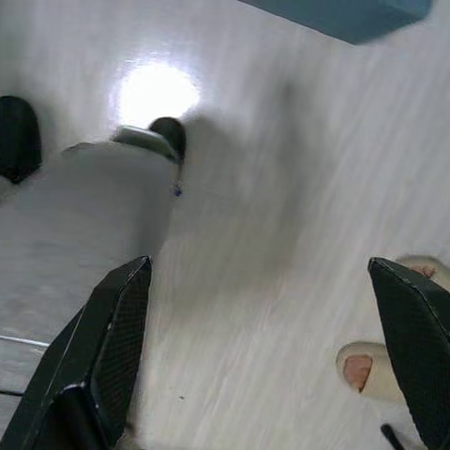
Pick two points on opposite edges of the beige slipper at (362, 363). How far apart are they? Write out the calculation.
True size ≈ 10.8 cm
Edge pixels: (355, 342), (376, 398)
Size in pixels = √((376 − 355)² + (398 − 342)²) = 60 px
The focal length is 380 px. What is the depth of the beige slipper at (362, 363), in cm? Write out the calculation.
Distance = focal length × true size ÷ size in pixels = 380 × 10.8 ÷ 60 = 68.4 cm
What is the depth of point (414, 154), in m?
0.602
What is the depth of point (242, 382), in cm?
72.6
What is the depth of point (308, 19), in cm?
49.4
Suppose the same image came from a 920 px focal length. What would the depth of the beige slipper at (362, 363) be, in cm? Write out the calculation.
Distance = focal length × true size ÷ size in pixels = 920 × 10.8 ÷ 60 = 165.6 cm
